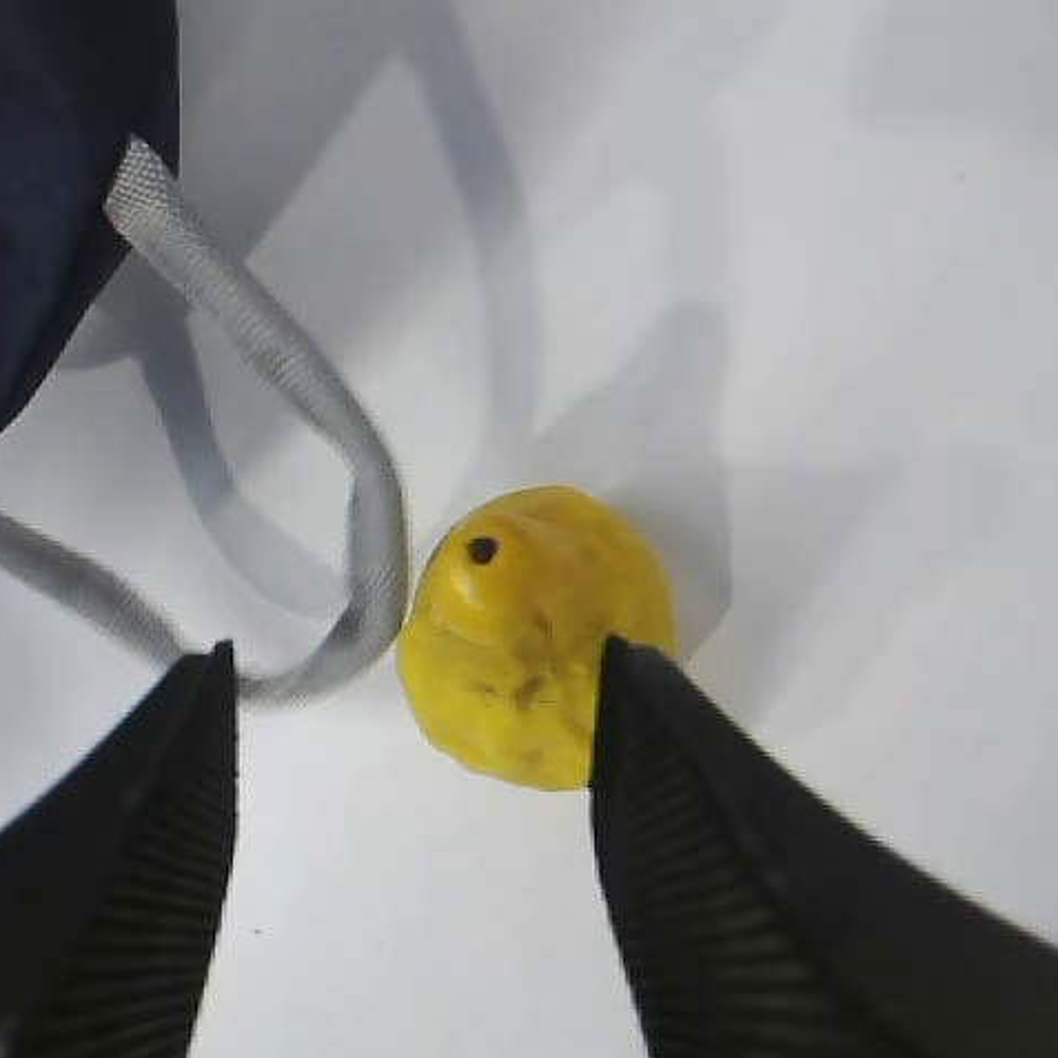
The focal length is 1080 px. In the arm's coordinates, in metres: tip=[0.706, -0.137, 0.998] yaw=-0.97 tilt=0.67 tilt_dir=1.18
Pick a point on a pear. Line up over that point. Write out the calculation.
Pear: at (537, 633)
Going straight down, the gripper lands at: (674, 662)
Error right in the image ≈ -0.020 m
Error up in the image ≈ 0.009 m
Image right, in the arm's axes = (cos(yaw), sin(yaw)) = (cos(-0.97), sin(-0.97)) = (0.565, -0.825)
Image up, in the arm's axes = (-sin(yaw), cos(yaw)) = (0.825, 0.565)
Move = error right * image right + error up * image up = -0.020 * (0.565, -0.825) + 0.009 * (0.825, 0.565) = (-0.004, 0.022) m
New position = tip + move = (0.706, -0.137) + (-0.004, 0.022) = (0.702, -0.115) m
Distance to move = sqrt((-0.004)^2 + 0.022^2) = 0.022 m
Already lined up (within 0.02 m)? 0.022 >= 0.02, so no
